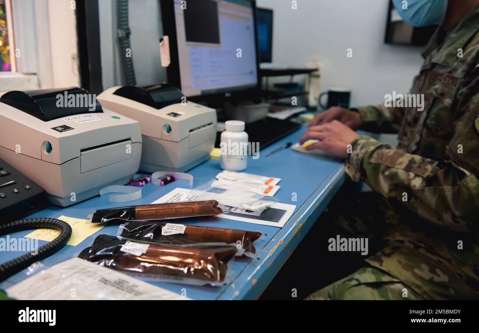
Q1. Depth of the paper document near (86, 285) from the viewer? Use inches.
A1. 21.0 inches

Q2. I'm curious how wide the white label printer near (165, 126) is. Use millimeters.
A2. 202 millimeters

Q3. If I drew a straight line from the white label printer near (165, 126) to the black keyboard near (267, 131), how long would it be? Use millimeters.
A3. 386 millimeters

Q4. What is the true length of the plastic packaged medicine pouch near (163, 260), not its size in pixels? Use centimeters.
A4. 16.8 centimeters

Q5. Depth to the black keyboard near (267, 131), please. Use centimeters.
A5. 116.3 centimeters

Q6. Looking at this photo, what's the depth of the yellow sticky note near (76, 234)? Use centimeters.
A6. 63.3 centimeters

